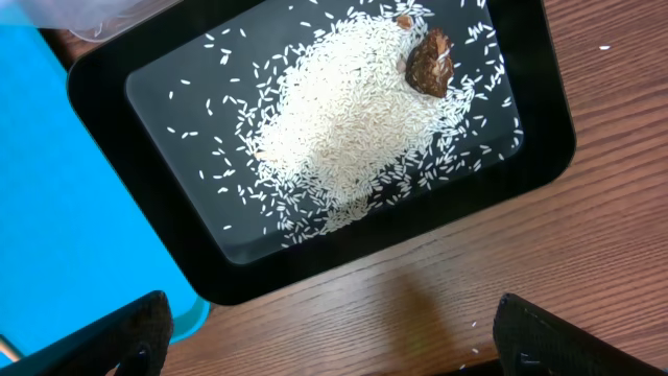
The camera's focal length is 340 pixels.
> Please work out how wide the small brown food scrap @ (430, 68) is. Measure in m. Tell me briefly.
Width-wise, the small brown food scrap @ (430, 68) comes in at 0.029 m.
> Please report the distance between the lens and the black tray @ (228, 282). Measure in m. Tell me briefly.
The black tray @ (228, 282) is at a depth of 0.263 m.
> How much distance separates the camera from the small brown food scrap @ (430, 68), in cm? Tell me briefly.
From the lens, the small brown food scrap @ (430, 68) is about 20.0 cm away.
